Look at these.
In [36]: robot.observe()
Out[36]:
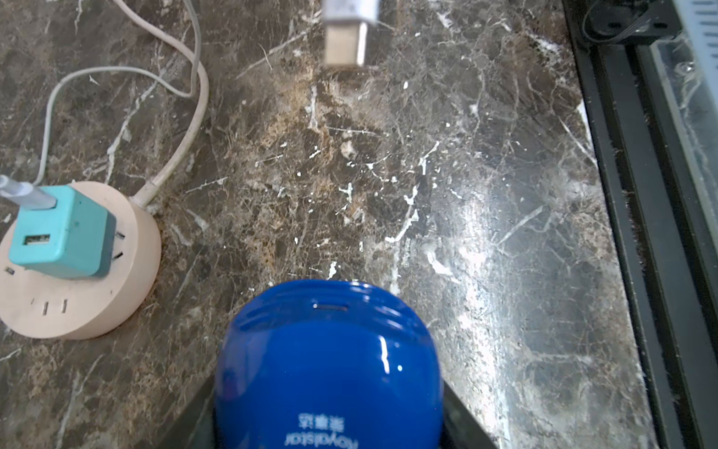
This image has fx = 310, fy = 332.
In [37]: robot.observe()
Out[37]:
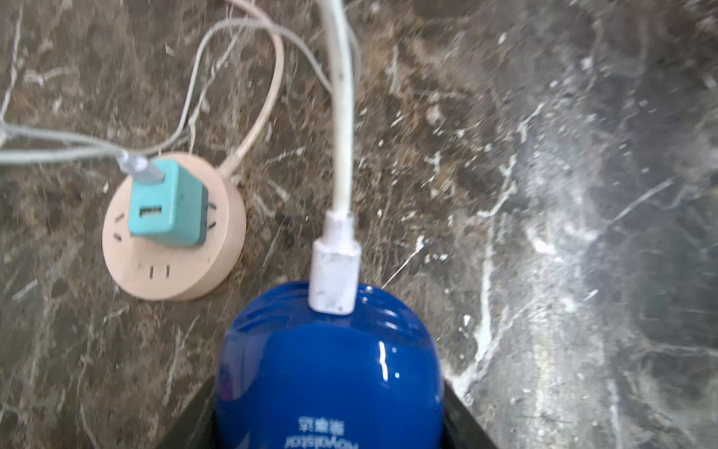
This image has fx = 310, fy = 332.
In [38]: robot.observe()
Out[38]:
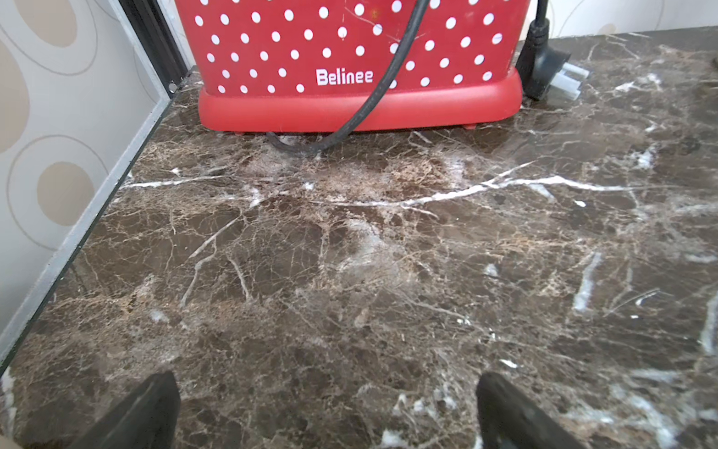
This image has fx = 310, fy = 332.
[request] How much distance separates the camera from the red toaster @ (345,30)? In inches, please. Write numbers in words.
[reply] eight inches
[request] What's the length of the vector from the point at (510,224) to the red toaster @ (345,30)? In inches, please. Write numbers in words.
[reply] seven inches
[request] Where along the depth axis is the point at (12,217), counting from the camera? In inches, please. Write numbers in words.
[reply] nine inches
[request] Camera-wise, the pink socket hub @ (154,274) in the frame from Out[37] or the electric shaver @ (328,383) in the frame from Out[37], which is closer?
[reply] the electric shaver
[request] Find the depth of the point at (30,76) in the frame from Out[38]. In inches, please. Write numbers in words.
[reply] nine inches
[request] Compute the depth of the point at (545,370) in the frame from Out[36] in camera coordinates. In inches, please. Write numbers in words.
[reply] eight inches
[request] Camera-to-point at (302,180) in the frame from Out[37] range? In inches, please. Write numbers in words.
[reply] nine inches
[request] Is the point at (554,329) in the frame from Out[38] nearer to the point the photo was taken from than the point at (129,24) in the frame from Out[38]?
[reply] yes
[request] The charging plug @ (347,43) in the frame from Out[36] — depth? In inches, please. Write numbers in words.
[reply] eleven inches
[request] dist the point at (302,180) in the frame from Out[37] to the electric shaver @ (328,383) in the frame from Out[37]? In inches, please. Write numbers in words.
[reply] seven inches
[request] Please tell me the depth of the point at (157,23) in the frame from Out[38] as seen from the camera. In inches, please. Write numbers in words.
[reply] thirteen inches
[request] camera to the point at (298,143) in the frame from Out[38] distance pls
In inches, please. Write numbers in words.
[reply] eleven inches
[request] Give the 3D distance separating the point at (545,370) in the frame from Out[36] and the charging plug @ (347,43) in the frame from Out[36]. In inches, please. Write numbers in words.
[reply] eleven inches
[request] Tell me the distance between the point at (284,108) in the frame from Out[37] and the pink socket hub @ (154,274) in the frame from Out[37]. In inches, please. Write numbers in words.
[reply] six inches
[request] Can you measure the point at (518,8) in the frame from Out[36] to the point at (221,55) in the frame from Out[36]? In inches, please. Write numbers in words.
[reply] eleven inches
